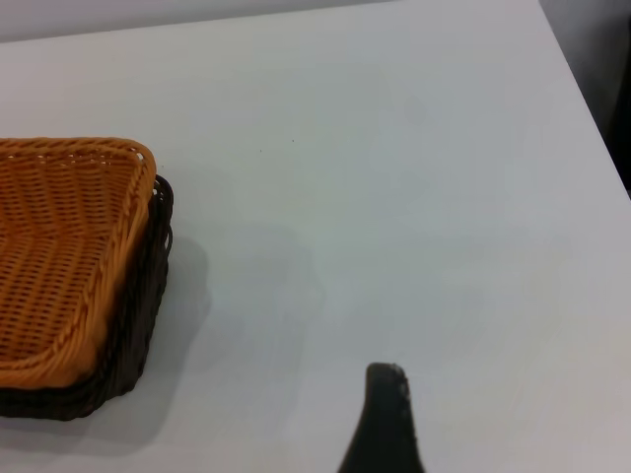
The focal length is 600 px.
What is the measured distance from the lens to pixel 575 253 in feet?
1.754

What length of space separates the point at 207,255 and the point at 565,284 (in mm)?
320

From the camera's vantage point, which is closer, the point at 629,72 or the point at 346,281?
the point at 346,281

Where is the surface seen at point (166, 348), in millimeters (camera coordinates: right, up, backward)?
(-124, -92, -517)

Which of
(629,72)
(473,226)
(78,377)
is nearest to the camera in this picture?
(78,377)

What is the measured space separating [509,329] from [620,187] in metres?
0.191

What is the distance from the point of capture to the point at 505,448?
1.474 feet

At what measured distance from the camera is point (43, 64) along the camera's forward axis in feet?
2.443

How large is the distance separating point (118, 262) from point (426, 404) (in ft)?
0.843

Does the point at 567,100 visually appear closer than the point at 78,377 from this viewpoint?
No

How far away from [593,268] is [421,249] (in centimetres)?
14.6

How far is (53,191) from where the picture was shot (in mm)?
495

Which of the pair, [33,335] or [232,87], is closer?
[33,335]

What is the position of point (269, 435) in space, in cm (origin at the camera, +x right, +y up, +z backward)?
(-3.2, -15.1, -47.0)

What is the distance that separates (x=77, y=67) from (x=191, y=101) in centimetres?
16.6

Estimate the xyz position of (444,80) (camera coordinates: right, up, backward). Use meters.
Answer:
(0.148, 0.180, -0.668)

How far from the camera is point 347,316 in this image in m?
0.519

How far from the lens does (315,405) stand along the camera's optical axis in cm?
47.9

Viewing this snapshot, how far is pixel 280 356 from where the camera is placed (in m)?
0.505

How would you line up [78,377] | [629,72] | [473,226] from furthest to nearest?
1. [629,72]
2. [473,226]
3. [78,377]

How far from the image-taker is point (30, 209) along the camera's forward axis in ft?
1.682

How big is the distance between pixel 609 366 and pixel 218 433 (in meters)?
0.313

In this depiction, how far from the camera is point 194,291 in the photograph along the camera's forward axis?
1.791ft
